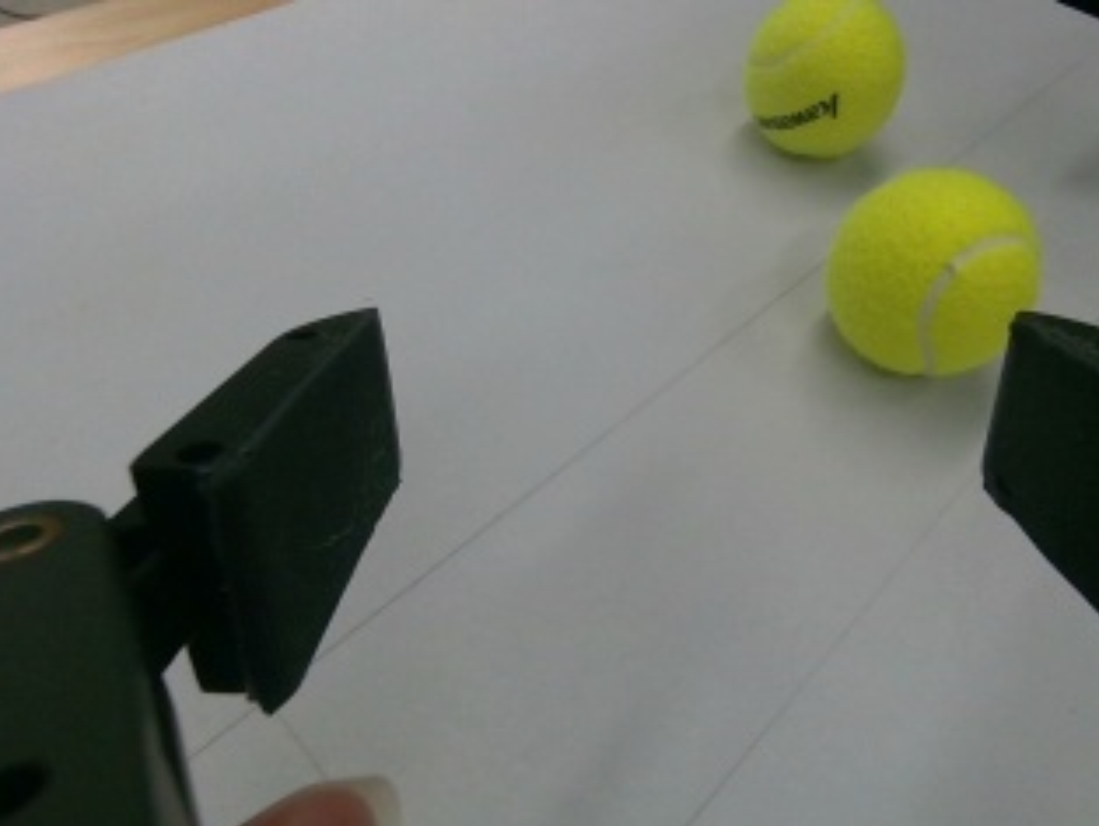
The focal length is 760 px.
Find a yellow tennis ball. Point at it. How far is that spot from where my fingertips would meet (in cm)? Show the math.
Where the fingertips would meet: at (677, 387), depth ≈ 10.8 cm
Yellow tennis ball: at (820, 78), depth ≈ 29.6 cm
Ahead = object depth − fingertip depth = 29.6 − 10.8 = 18.8 cm
Right of the fingertips ≈ 6.5 cm
Down from the fingertips ≈ -12.9 cm
Straight-line distance = √(ahead² + right² + down²) = √(18.8² + 6.5² + (-12.9)²) = 23.7 cm
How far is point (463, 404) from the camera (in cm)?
24.1
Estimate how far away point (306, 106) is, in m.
0.328
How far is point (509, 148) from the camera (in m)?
0.324
